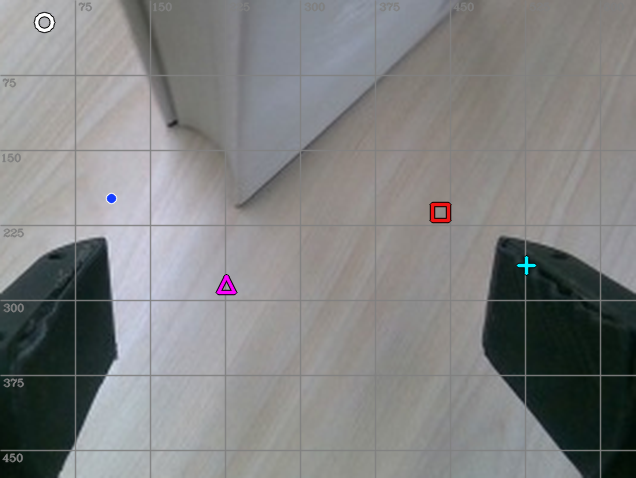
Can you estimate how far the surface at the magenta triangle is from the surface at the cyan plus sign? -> around 0.13 m
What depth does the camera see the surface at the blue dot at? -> around 0.20 m
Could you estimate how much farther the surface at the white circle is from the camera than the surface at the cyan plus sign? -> around 0.13 m
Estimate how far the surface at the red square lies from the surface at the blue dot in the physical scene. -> around 0.13 m
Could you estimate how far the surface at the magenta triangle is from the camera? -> around 0.20 m
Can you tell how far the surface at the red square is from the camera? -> around 0.21 m
